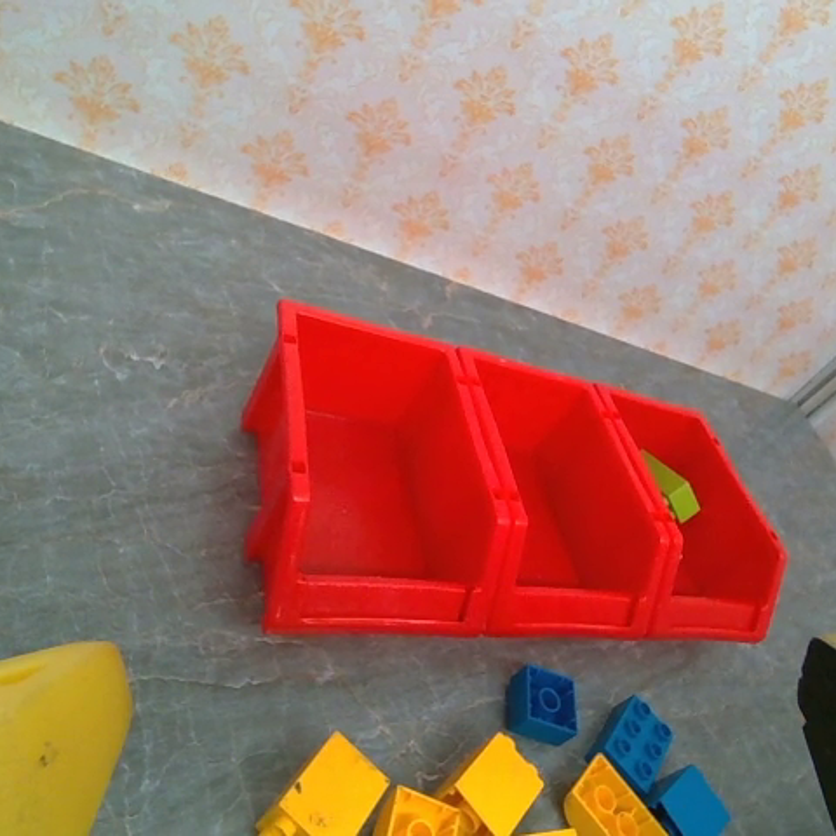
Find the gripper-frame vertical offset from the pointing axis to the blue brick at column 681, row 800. You'd move 10.4 inches down.
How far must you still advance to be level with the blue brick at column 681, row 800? It's 6.6 inches.
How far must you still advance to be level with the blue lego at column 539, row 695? It's 7.8 inches.
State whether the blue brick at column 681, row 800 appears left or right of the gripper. Confirmed: right.
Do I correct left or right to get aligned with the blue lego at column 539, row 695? Right.
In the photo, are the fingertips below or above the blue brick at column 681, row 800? The fingertips appear above the blue brick at column 681, row 800 in the photo.
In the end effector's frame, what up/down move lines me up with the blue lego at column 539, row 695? It's 8.7 inches down in the gripper's frame.
